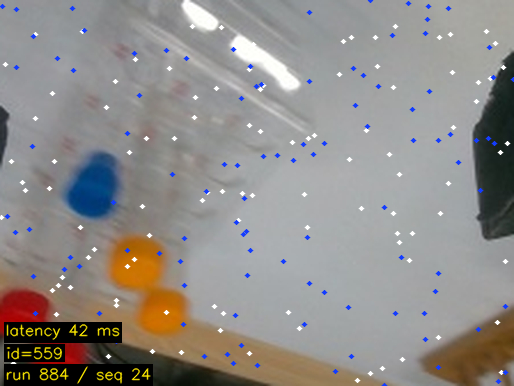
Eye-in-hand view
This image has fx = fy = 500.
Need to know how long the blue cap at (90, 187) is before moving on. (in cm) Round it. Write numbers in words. two centimetres
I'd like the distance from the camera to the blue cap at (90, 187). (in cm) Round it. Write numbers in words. sixteen centimetres
